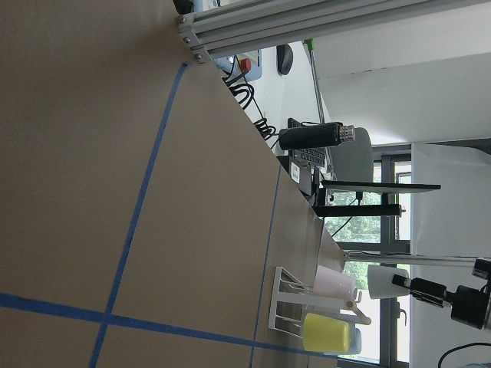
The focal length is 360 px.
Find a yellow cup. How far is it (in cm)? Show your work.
Pixel: (326, 333)
Opposite edges: (303, 332), (349, 334)
Size in pixels = sqrt((349 - 303)**2 + (334 - 332)**2) = 46 px
Physical size ~ 9.1 cm
Distance from the camera = focal length * physical size / size in pixels = 360 * 9.1 / 46 = 71.2 cm
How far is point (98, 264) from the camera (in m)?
0.364
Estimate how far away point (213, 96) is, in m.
0.580
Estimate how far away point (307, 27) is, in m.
0.448
